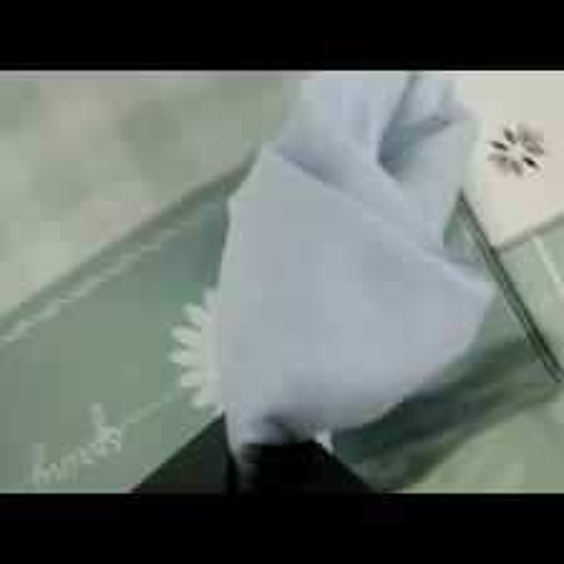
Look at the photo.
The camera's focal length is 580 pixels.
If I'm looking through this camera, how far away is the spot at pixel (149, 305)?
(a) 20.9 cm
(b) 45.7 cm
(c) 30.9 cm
(b) 45.7 cm
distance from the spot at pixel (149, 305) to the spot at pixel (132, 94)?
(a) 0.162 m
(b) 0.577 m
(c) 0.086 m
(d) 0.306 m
(a) 0.162 m
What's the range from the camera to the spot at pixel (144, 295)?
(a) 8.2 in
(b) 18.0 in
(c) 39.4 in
(b) 18.0 in
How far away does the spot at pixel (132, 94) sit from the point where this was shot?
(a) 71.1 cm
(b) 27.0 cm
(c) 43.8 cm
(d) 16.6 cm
(c) 43.8 cm
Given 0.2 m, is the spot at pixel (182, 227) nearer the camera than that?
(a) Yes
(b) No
(b) No
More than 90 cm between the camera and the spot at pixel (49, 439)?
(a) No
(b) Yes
(a) No
